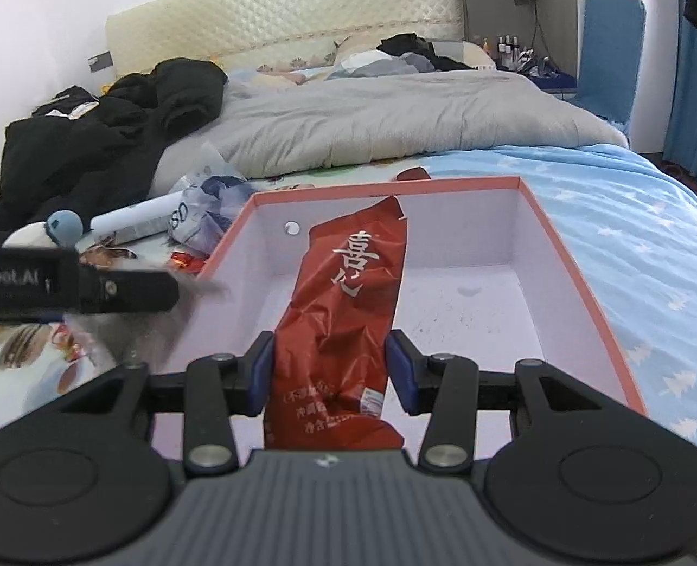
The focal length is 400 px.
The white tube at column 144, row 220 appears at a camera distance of 603mm.
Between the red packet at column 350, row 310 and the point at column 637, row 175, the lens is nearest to the red packet at column 350, row 310.
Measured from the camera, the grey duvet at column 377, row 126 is 732mm away.
